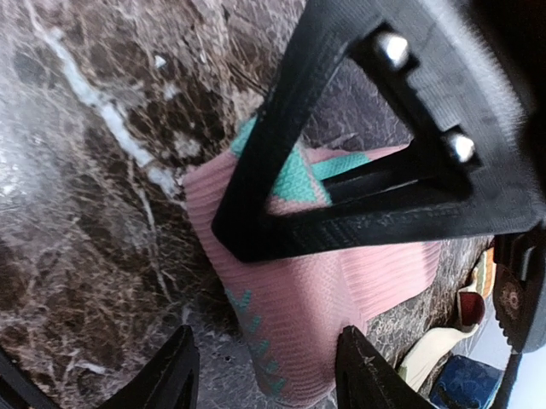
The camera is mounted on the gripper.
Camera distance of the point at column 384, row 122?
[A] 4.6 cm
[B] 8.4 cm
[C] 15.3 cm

C

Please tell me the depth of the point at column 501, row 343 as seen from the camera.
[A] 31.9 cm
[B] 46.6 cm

B

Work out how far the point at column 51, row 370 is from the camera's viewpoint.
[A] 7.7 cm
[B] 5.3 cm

A

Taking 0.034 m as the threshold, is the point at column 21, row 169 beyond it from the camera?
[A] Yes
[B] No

A

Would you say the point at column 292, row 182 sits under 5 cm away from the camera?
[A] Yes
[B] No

B

